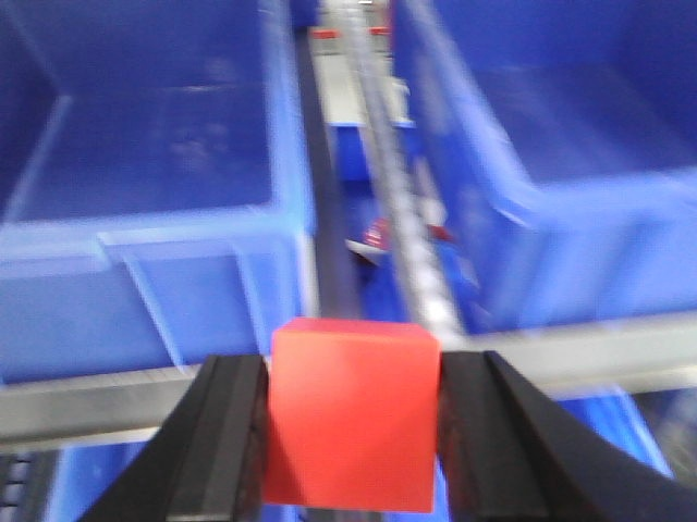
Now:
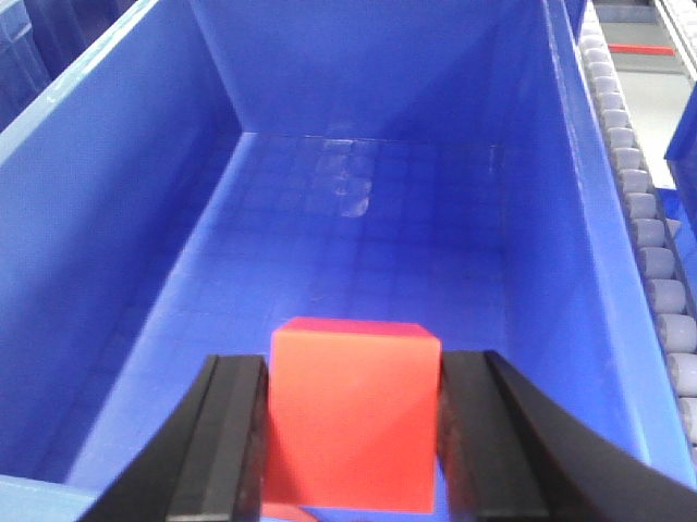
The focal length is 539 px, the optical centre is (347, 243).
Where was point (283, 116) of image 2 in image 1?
[91, 77]
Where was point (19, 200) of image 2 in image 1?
out of view
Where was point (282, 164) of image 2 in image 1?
[95, 116]
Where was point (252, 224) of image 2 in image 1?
[71, 161]
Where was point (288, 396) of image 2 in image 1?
moved
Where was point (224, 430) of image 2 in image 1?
on the gripper
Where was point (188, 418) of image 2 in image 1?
on the gripper
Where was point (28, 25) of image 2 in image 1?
out of view
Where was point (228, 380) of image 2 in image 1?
on the gripper
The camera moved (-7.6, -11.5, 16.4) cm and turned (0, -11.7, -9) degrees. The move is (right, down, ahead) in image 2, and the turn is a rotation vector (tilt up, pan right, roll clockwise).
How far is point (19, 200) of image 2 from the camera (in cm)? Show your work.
In image 1: out of view, so can't triangulate
Depth ≈ 33.0 cm
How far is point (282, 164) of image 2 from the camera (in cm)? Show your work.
In image 1: (95, 116)
Lens distortion: small
Without the rotation = (95, 116) rotated by (0, 11.7, 9) degrees = (239, 97)
Shift in y = 97 - 164 = -67 px
Pixels from centre = 97 - 243 = -146 px
Depth = (focal length × move down - pixels from centre × move ahead) / shift = (539 × (-11.5) - (-146) × 16.4) / (-67) = (-6198.5 - (-2394.4)) / (-67) = -3804.1 / (-67) = 56.8 cm
